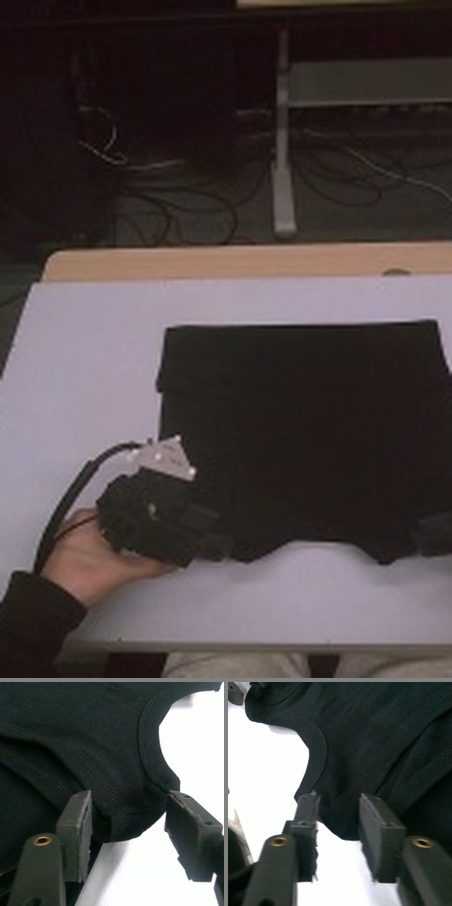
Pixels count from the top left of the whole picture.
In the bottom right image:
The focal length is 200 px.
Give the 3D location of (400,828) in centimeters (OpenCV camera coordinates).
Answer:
(2.1, 1.2, 7.5)

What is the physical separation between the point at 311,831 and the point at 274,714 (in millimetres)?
186

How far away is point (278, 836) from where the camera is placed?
7.0cm

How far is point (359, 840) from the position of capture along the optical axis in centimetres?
13.2

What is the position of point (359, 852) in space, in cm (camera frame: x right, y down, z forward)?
(1.2, 3.9, 13.8)

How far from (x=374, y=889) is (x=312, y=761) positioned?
10.6cm

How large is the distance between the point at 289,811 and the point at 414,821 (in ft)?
0.335

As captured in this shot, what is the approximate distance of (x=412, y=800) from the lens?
0.113m

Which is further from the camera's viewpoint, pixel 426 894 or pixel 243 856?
pixel 243 856

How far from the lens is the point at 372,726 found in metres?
0.167

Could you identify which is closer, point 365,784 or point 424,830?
point 424,830

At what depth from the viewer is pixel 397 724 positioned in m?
0.153

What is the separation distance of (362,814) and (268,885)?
6.1cm

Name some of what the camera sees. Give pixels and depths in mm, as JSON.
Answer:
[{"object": "curved neckline", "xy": [319, 742], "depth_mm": 177}]

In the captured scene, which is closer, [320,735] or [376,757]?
[376,757]

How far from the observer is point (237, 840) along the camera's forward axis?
0.282 m

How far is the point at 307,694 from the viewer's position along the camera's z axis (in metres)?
0.214

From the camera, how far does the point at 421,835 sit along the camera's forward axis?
0.109 metres
